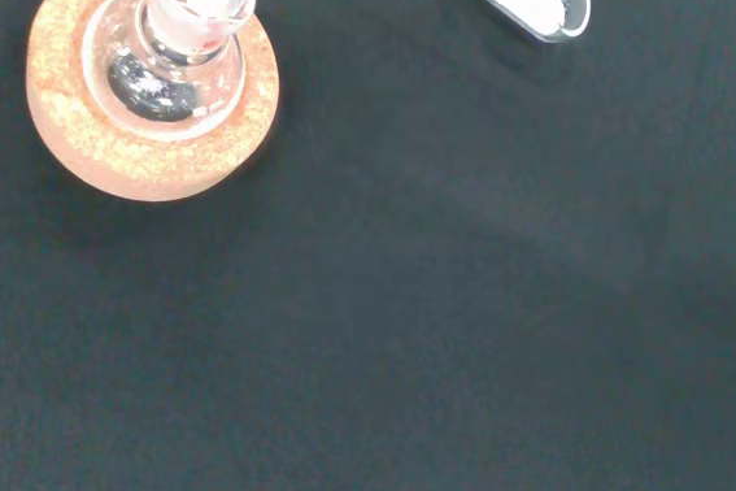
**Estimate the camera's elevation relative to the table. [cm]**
28.7

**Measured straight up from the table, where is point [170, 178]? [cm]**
2.9

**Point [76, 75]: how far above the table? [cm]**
2.6

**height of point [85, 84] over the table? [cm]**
2.7

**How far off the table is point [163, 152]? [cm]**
2.9

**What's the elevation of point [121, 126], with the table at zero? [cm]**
2.9

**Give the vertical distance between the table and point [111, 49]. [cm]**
3.3

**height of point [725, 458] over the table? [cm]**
0.0

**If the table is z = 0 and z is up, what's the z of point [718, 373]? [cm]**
0.0

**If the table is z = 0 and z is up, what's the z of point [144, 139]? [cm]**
2.9

